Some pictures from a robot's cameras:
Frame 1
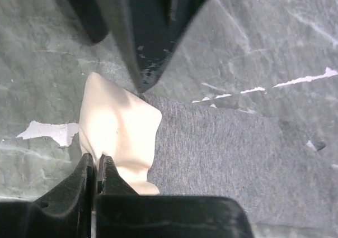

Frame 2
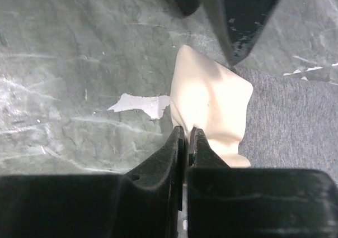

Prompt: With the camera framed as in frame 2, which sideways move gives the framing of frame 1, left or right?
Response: right

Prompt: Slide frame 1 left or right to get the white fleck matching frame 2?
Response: right

